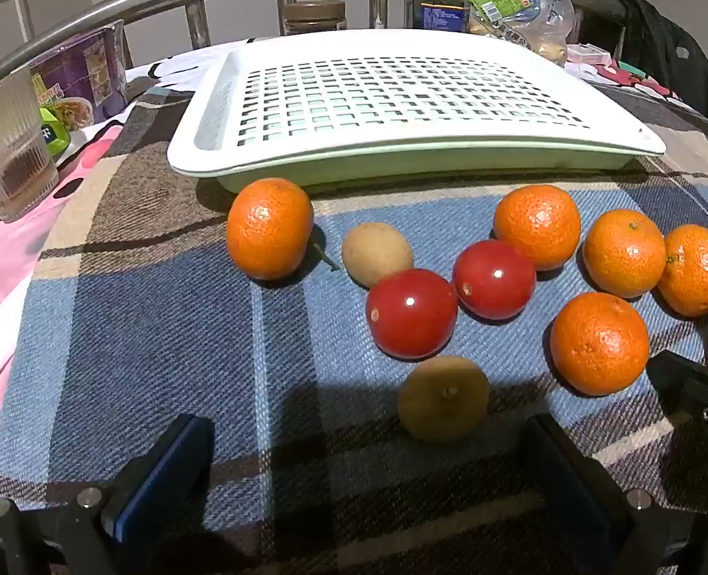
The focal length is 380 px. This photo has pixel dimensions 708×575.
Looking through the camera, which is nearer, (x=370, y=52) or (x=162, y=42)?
(x=370, y=52)

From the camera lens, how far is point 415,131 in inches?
6.11

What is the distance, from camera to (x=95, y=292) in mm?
144

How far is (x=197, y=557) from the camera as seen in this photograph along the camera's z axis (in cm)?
8.0

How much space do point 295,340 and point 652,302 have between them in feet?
0.54

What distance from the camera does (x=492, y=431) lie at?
0.11 meters

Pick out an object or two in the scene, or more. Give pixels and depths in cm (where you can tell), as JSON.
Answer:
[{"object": "ribbed glass", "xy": [2, 153]}, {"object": "white slotted tray", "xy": [406, 159], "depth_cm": 17.2}]

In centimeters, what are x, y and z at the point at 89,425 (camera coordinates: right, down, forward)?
(-9.8, 4.9, 10.5)

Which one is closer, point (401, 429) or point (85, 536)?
point (85, 536)

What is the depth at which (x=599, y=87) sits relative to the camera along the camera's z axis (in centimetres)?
35.5

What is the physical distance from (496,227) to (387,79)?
0.656 feet

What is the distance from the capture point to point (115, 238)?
16.4 centimetres

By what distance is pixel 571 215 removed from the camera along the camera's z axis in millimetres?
128

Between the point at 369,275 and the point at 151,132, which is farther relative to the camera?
the point at 151,132

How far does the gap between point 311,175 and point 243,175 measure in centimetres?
3.3

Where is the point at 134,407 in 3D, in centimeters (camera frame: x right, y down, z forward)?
(-7.9, 4.1, 11.1)

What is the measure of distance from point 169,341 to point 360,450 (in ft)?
0.27

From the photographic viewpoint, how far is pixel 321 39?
309 mm
